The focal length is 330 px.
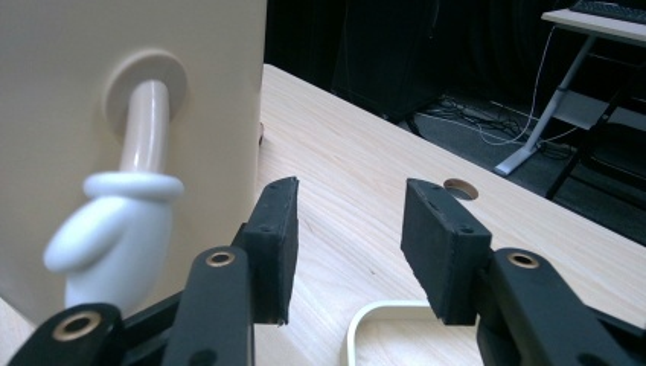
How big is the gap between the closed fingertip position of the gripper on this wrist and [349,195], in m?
0.32

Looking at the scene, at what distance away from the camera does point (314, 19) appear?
5.304 feet

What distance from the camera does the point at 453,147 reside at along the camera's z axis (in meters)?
1.87

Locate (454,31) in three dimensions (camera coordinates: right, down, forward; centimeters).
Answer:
(76.1, -86.8, 188.9)

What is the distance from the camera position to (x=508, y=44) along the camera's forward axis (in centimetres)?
196.1

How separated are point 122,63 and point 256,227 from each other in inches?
3.47

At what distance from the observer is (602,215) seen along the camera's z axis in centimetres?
150.3

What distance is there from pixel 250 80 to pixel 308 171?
0.984ft

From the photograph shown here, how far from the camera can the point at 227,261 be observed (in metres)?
0.07

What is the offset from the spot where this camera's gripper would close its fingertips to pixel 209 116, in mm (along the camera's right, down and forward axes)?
(-63, -38, 47)

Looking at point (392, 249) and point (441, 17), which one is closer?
point (392, 249)

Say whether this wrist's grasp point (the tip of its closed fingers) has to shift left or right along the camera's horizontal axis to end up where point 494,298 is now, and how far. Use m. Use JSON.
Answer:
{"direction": "right", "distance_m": 0.026}

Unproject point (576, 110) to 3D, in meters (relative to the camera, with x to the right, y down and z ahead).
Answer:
(1.279, -0.362, 1.649)

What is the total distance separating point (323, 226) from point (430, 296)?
1.002 ft

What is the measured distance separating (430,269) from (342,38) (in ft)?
6.18

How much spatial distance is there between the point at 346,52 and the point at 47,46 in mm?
1850

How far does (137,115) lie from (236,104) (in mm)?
59

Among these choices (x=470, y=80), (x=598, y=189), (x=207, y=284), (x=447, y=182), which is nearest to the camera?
(x=207, y=284)

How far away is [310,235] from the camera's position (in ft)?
1.22

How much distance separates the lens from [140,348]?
0.06m

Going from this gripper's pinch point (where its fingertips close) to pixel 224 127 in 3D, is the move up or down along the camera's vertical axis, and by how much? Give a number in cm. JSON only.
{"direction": "up", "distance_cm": 3.5}

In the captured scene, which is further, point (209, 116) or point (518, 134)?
point (518, 134)

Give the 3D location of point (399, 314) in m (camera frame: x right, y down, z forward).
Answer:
(0.070, 0.119, 0.296)

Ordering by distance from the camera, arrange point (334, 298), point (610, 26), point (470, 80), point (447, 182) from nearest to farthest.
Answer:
point (334, 298), point (447, 182), point (610, 26), point (470, 80)

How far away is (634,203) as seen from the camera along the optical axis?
60.15 inches

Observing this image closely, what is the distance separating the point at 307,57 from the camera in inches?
69.58
